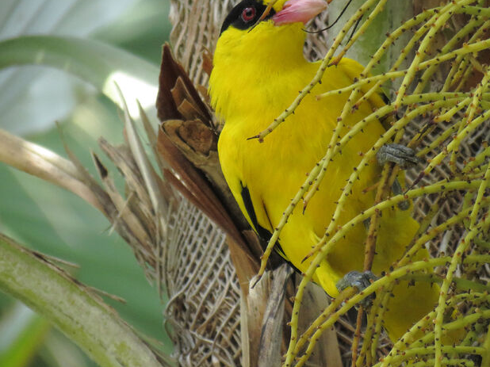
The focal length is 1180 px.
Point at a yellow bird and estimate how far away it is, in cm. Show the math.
Pixel: (300, 147)
Endpoints: (233, 9), (395, 339)
Size in pixels = √((395 - 233)² + (339 - 9)²) = 368 px
True size ≈ 18.5 cm
Depth = focal length × true size / size in pixels = 1180 × 18.5 / 368 = 59.3 cm
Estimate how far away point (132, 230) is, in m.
0.764
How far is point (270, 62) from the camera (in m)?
0.601
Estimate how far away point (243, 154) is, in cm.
59.1
